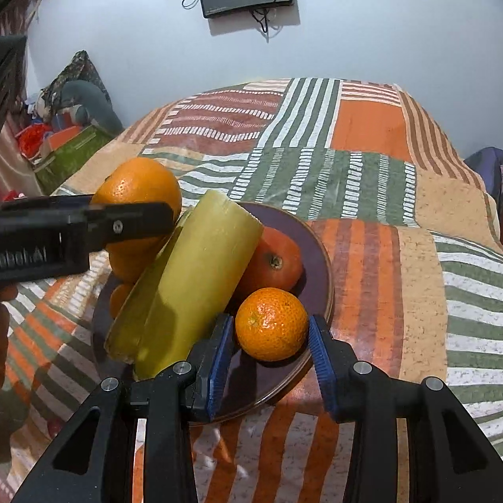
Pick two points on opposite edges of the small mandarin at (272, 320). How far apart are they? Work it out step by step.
Real size ≈ 3.7 cm
Edge pixels: (272, 287), (272, 362)
Size in pixels = 362 − 287 = 75 px
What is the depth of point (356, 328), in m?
0.142
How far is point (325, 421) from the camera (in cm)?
10.3
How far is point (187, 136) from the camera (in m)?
0.338
